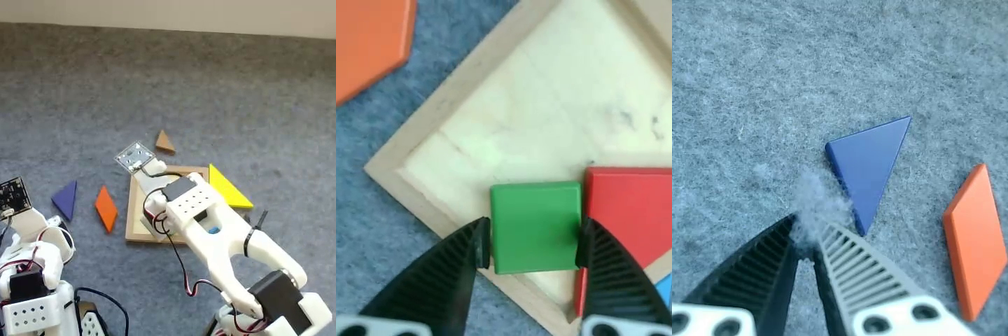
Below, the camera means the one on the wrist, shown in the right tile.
Question: How far into the scene is point column 789, row 314, counting from the camera?
Answer: 13.3 cm.

Question: In this picture, how far from the camera is the orange parallelogram at column 974, row 239?
Answer: 14.7 cm.

Question: Camera-to-blue triangle at column 868, row 161 range?
Answer: 14.7 cm.

Question: depth of point column 822, row 54
Answer: 16.5 cm.

Question: Distance of point column 740, row 84 from the lens?
Answer: 15.3 cm.

Question: For my depth test, please say which of point column 943, row 319 and point column 743, row 216 is the farther object.
Answer: Point column 743, row 216.

Question: Determine whether point column 803, row 244 or point column 796, row 88 is closer to the camera.
Answer: Point column 803, row 244.

